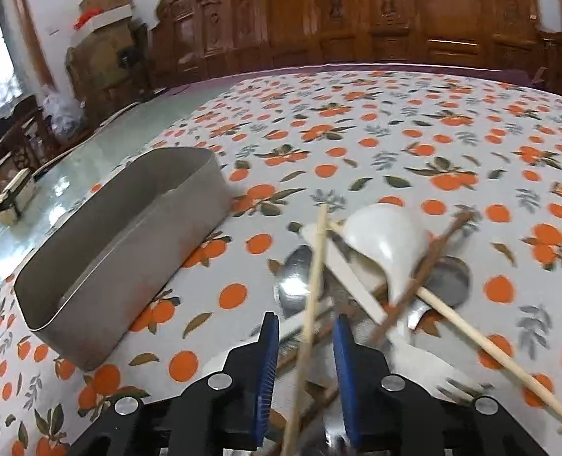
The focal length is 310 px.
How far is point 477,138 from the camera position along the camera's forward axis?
279 millimetres

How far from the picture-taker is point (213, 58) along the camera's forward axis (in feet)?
4.920

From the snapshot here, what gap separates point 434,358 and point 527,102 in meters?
0.464

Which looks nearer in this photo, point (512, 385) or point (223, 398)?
point (223, 398)

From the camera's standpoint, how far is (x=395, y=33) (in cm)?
96.6

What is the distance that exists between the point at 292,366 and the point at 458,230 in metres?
0.141

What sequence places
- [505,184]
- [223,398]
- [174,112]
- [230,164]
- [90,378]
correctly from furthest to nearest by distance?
[174,112]
[230,164]
[505,184]
[90,378]
[223,398]

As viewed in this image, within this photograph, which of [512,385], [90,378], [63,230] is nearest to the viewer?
[512,385]

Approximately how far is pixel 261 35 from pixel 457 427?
5.206 ft

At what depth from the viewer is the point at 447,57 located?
899mm

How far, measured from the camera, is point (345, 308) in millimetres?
164

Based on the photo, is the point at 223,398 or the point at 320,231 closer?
the point at 223,398

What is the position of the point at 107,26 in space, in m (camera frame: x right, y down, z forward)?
(-1.166, -1.335, 1.459)

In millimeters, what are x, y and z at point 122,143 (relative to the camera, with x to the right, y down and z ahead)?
(-364, -196, 621)

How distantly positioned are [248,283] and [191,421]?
14.5cm

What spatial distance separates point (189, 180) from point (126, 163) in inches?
12.67

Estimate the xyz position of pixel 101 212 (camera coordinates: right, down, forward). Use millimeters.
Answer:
(-186, -19, 280)

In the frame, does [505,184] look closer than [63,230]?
Yes

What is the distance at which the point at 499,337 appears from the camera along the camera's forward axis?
0.417 feet

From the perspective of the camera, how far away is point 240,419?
67 millimetres

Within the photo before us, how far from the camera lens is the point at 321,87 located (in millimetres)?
517

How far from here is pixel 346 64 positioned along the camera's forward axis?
108.8cm

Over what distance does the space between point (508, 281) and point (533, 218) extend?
0.074m
